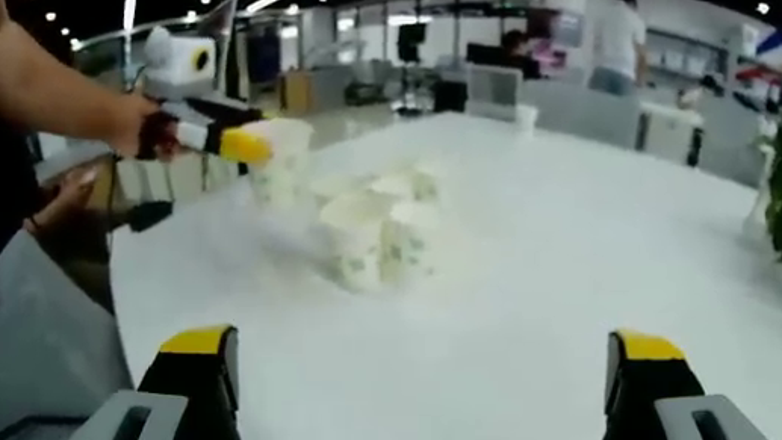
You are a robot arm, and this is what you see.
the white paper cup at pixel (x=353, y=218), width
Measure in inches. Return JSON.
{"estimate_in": 2.2}
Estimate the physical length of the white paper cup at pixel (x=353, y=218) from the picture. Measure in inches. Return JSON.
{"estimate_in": 4.2}
